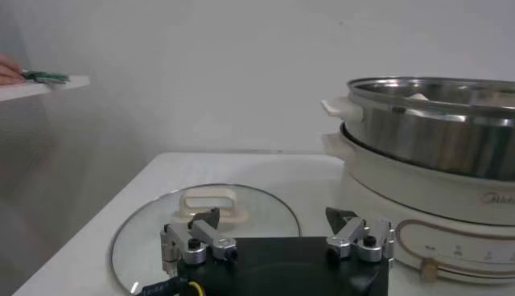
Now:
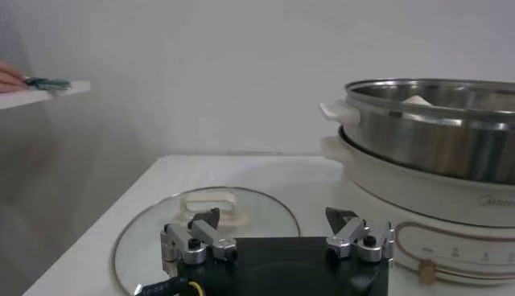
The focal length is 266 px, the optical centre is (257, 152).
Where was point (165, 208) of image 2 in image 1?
[164, 204]
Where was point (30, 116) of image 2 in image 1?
[29, 111]
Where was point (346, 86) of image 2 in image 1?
[348, 83]
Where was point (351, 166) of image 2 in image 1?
[352, 162]
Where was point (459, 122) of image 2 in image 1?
[463, 118]
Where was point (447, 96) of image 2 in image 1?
[449, 94]
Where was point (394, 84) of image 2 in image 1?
[396, 82]
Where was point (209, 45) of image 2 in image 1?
[210, 41]
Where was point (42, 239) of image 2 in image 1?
[39, 236]
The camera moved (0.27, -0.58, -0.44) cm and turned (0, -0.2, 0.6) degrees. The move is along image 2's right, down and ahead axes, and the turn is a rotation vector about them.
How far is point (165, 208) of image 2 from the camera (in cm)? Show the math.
Same point in image 1: (164, 204)
Lens distortion: small
Without the rotation = (164, 204) rotated by (0, 0.2, -0.6) degrees = (166, 205)
Parallax in y = 205 − 208 = -3 px, too small to triangulate
Depth by eye ≈ 49.2 cm
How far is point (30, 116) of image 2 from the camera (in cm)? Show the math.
Same point in image 1: (29, 111)
Lens distortion: small
Without the rotation = (29, 111) rotated by (0, 0.2, -0.6) degrees = (30, 114)
Parallax in y = 114 − 116 = -2 px, too small to triangulate
Depth by eye ≈ 75.5 cm
